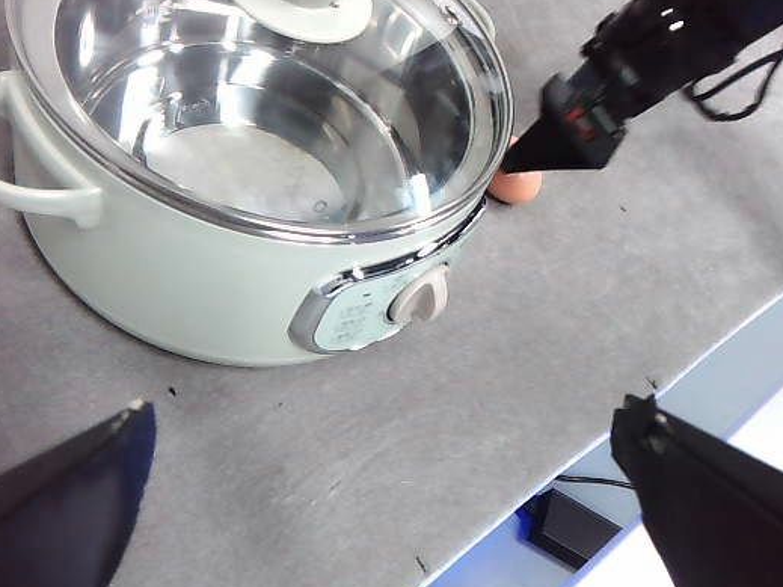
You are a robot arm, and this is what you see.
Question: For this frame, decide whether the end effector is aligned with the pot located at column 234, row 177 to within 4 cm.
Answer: No.

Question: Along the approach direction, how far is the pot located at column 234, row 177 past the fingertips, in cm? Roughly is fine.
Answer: 32

